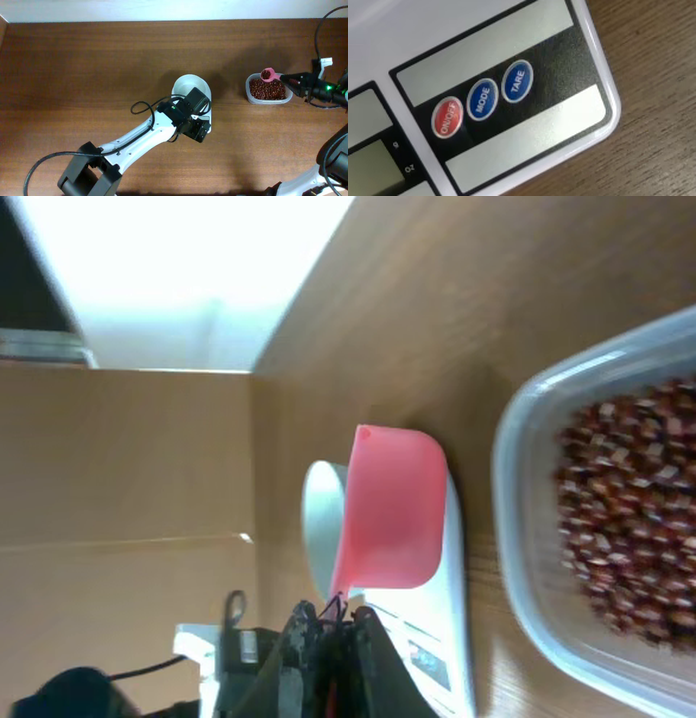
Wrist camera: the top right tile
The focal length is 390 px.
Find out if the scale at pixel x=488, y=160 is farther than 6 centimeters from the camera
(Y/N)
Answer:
Y.
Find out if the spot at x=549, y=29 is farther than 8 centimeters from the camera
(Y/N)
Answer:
Y.
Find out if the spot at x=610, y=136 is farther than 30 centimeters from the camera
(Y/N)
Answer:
N.
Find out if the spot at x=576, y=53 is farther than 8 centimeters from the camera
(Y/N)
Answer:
Y.
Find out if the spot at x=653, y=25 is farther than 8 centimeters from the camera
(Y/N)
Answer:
Y.
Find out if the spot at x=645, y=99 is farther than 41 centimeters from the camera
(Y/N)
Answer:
N.
